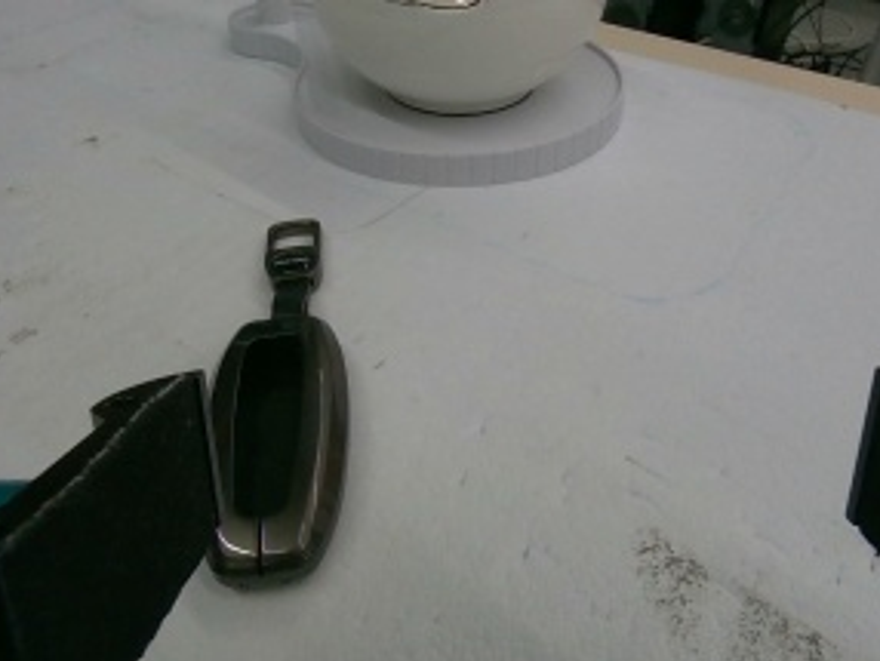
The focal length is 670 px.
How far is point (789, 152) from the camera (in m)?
0.31
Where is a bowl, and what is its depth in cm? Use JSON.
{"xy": [460, 53], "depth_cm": 26.7}
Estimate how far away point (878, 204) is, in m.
0.28
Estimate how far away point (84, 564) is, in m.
0.07
